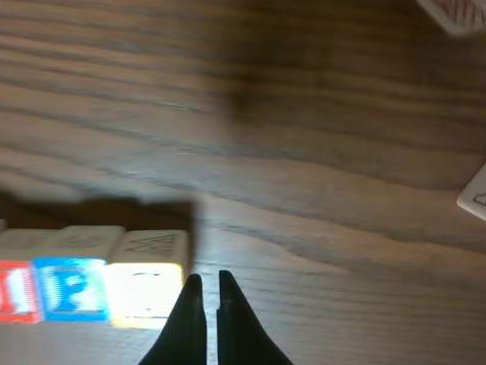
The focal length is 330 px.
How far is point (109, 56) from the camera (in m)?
0.136
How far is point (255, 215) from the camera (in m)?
0.151
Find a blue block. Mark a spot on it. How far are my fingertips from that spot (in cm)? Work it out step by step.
Where the fingertips would meet: at (200, 301), depth: about 9.5 cm
Blue block: at (68, 277), depth: about 13.1 cm
Ahead = object depth - fingertip depth = 13.1 - 9.5 = 3.6 cm
Right of the fingertips: about -5.3 cm
Down from the fingertips: about 0.4 cm
Distance = sqrt(ahead^2 + right^2 + down^2) = sqrt(3.6^2 + (-5.3)^2 + 0.4^2) = 6.4 cm
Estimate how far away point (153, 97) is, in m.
0.139
